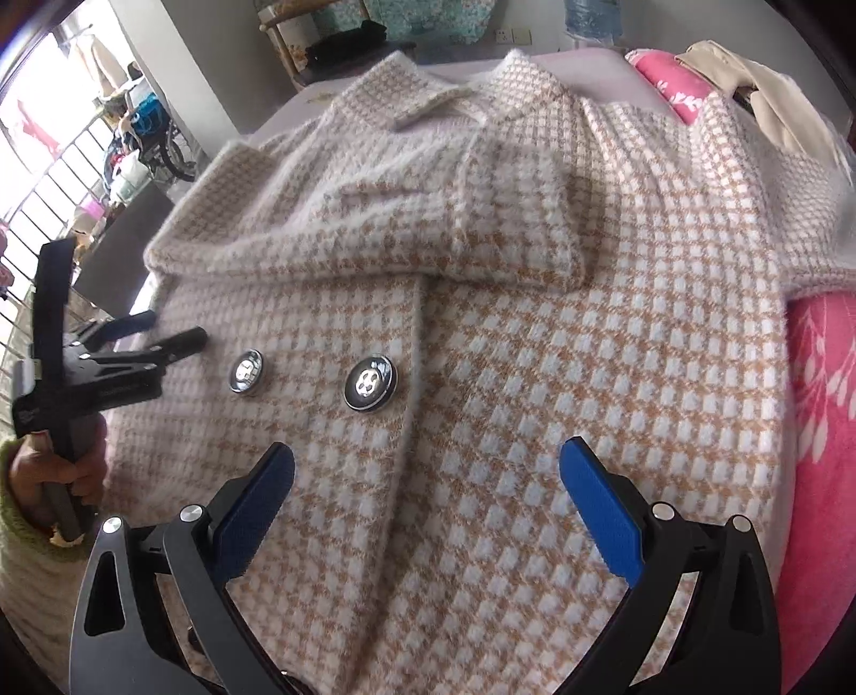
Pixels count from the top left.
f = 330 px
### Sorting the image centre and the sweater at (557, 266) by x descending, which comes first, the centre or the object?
the object

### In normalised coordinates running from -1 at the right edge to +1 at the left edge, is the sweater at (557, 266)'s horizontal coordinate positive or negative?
negative

